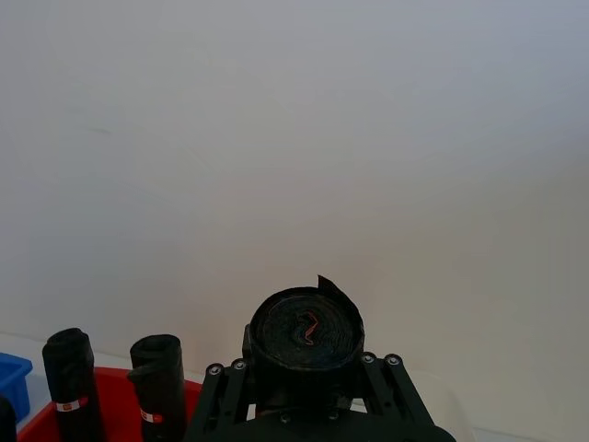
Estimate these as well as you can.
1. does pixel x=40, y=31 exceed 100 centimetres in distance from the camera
no
